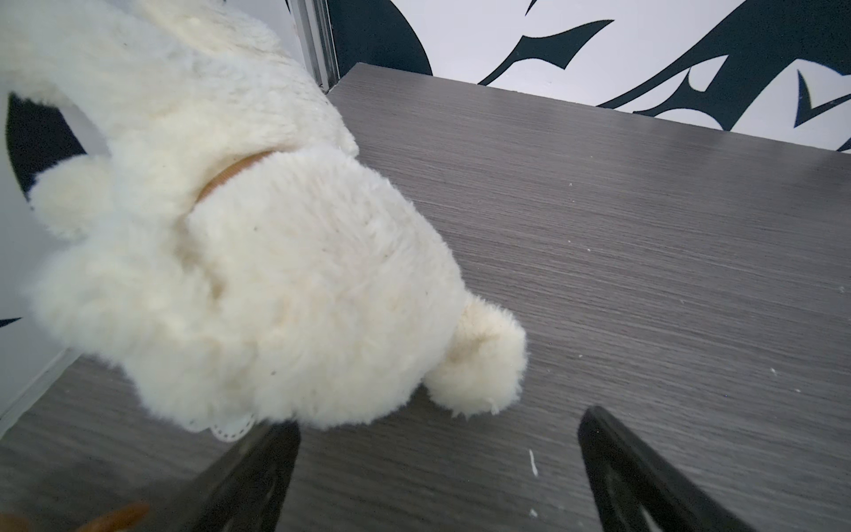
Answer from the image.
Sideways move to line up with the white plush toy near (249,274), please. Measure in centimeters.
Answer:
5 centimeters left or so.
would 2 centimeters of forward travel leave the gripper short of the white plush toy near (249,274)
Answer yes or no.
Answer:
no
